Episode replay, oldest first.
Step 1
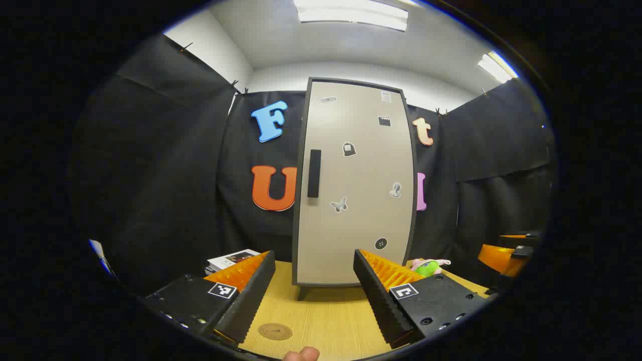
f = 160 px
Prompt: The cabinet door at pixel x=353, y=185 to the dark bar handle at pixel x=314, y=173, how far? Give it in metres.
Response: I'd say 0.12 m.

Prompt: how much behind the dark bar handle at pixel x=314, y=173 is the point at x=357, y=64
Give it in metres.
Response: My estimate is 0.99 m.

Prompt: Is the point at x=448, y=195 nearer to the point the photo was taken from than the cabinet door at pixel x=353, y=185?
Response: Nope

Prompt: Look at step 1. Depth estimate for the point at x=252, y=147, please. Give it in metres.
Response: Roughly 0.97 m from the viewpoint.

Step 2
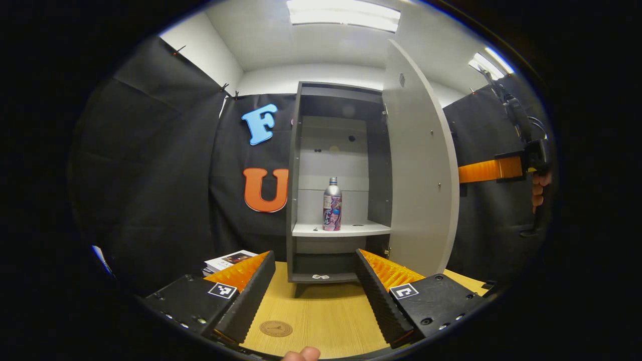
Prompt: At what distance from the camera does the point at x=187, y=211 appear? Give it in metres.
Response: About 0.67 m from the camera.

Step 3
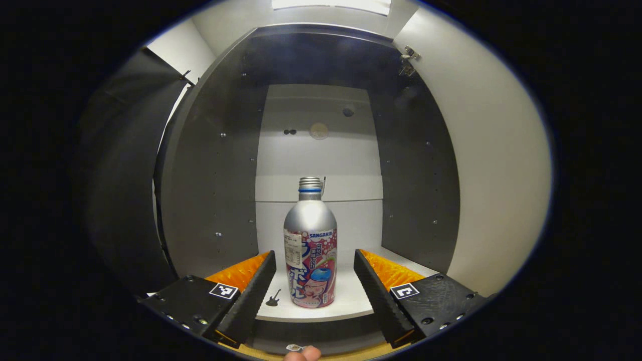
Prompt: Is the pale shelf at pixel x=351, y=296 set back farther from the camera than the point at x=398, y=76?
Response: Nope

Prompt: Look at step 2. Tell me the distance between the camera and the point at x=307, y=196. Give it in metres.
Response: Depth: 0.74 m.

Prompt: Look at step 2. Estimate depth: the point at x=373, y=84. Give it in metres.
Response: It's roughly 1.50 m from the lens.

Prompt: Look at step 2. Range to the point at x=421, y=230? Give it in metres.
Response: Roughly 0.33 m from the viewpoint.

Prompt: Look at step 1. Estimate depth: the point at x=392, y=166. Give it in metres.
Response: Its depth is about 0.47 m.

